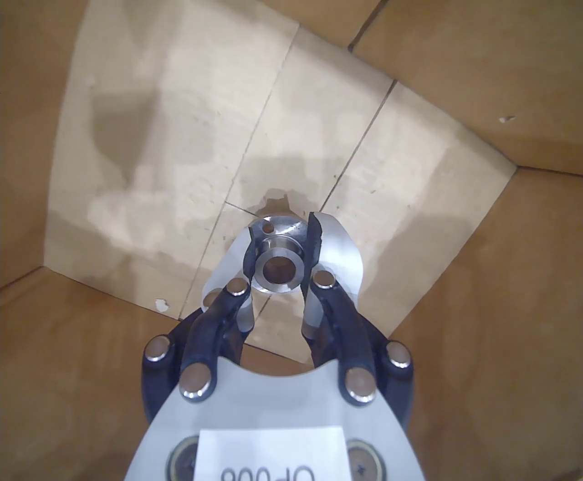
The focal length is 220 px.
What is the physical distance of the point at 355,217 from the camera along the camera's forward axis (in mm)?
150

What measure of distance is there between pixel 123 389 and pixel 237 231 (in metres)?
0.115

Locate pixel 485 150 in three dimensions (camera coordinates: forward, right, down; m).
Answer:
(0.135, 0.136, -0.053)

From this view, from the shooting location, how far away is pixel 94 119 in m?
0.127

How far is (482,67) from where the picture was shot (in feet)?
0.252

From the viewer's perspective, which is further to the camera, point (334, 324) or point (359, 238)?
point (359, 238)

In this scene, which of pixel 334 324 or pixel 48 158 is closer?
pixel 334 324

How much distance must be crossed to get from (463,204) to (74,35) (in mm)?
269

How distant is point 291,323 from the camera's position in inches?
7.14

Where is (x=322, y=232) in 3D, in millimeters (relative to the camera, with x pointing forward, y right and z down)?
(108, 20, 1)

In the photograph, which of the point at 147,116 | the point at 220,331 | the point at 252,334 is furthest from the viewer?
the point at 252,334

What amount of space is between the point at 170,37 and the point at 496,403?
0.265 meters

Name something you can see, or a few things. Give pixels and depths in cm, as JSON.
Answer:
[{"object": "round metal flange", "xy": [278, 268], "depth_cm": 11.7}]

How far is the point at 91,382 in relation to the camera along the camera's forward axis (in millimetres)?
114

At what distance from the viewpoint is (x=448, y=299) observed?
0.152 meters

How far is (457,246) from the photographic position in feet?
0.522

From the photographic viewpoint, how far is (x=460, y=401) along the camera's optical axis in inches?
4.59

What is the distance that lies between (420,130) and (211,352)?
0.163 m
